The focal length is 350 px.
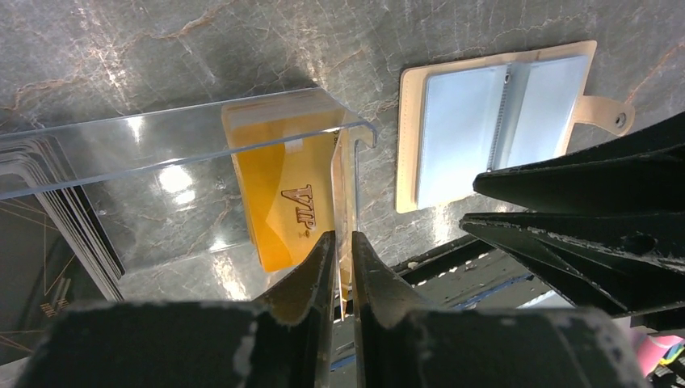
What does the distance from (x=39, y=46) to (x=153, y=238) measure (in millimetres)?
104

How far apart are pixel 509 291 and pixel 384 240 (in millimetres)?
199

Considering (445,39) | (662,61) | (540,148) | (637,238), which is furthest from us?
(662,61)

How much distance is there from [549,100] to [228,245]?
0.239 metres

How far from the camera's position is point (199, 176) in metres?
0.192

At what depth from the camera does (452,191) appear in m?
0.261

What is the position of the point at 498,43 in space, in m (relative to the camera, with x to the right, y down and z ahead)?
(0.096, -0.097, 0.221)

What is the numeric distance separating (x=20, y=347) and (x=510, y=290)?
0.399 metres

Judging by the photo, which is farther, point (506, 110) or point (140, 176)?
point (506, 110)

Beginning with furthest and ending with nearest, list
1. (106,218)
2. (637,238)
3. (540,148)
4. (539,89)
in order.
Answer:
(540,148)
(539,89)
(106,218)
(637,238)

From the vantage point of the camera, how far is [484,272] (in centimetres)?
34.8

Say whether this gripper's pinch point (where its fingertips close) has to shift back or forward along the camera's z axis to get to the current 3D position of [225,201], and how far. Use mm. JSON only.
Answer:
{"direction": "forward", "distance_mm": 56}

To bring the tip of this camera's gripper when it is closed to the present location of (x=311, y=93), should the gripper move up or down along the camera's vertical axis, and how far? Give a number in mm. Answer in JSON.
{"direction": "up", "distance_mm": 73}

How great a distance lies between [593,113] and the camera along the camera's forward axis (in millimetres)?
271

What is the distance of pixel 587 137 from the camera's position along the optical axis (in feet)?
0.991

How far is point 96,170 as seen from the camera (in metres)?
0.124

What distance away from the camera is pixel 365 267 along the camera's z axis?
10.1cm

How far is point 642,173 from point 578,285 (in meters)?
0.060

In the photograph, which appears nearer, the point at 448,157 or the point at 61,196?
the point at 61,196

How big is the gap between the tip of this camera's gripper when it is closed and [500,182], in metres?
0.098

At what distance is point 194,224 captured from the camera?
205mm

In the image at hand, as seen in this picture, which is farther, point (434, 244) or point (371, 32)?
point (434, 244)

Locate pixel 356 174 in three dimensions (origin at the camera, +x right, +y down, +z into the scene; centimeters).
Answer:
(0.5, -1.4, 22.9)

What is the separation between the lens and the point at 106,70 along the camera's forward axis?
15.3cm

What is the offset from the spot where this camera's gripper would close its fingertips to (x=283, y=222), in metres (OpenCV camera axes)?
(-0.029, -0.005, 0.018)

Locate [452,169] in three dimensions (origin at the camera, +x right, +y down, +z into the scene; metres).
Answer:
(0.074, -0.019, 0.248)

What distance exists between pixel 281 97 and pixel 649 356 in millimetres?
847
